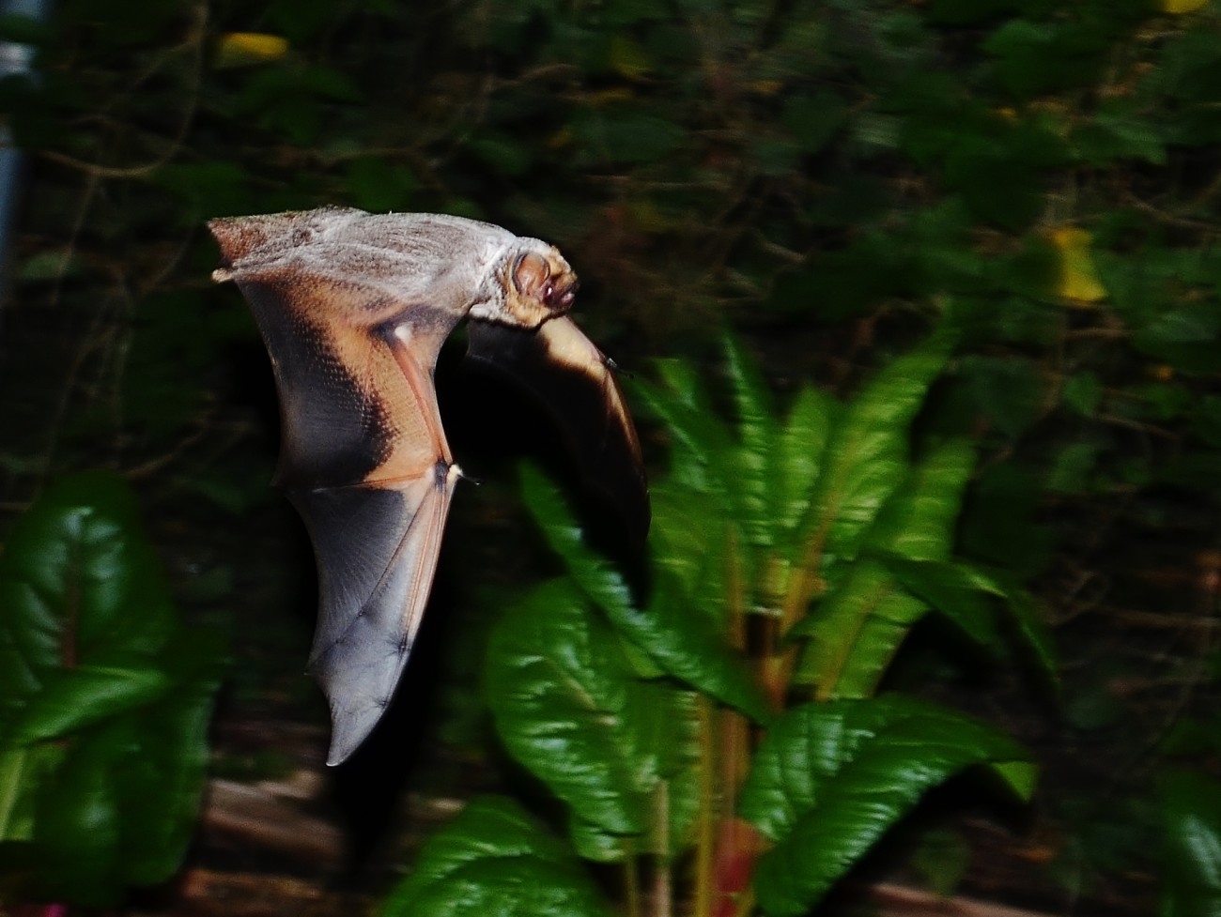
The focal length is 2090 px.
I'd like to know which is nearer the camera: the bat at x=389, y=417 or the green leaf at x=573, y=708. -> the bat
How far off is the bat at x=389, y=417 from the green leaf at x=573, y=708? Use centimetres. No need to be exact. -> 21 centimeters
